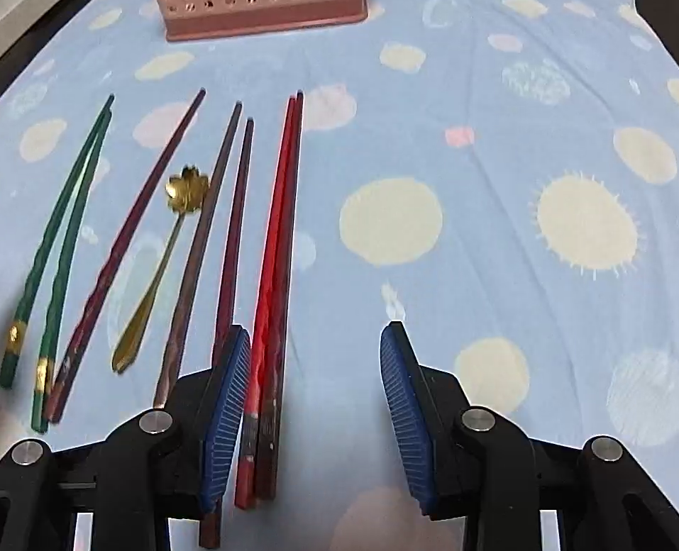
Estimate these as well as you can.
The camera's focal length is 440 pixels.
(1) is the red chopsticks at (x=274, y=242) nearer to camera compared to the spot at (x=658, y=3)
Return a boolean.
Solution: true
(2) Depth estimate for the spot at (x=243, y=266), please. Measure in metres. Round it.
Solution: around 0.21 metres
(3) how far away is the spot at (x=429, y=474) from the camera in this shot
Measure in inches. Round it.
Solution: around 3 inches
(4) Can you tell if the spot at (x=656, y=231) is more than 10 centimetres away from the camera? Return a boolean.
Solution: true
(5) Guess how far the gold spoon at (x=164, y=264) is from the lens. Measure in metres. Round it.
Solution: around 0.21 metres
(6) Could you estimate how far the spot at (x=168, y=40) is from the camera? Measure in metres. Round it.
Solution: around 0.34 metres
